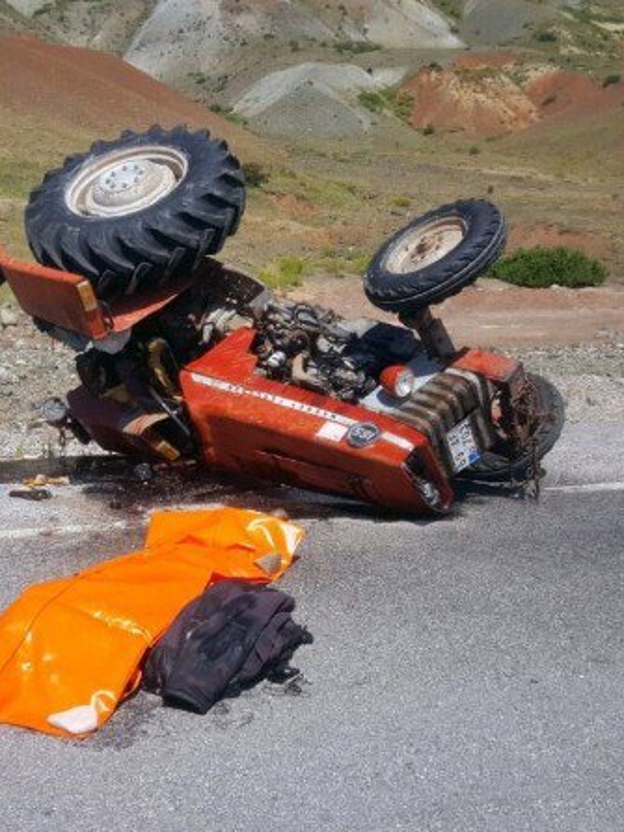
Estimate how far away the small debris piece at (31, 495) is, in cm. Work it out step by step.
Edges: (8, 493), (53, 495)
True span: about 25.3 cm
Span in pixels = sqrt((53 - 8)^2 + (495 - 493)^2) = 45 px
Focal length: about 1180 px
Distance from the camera = focal length * true span / span in pixels = 1180 * 25.3 / 45 = 663.4 cm
